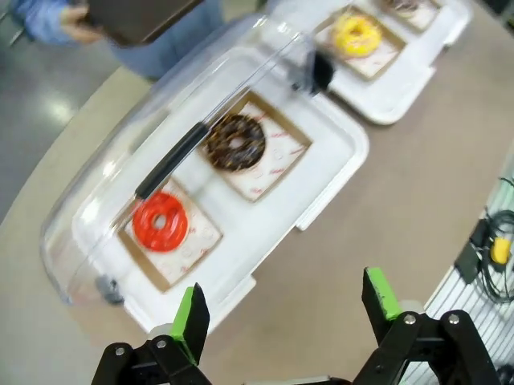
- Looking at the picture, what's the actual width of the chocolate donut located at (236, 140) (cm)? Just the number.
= 8.9
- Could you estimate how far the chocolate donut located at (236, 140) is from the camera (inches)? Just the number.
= 16.9
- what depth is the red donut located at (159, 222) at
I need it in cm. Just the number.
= 42.1
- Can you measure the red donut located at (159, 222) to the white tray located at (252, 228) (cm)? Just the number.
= 14.1
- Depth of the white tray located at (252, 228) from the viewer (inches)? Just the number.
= 17.0
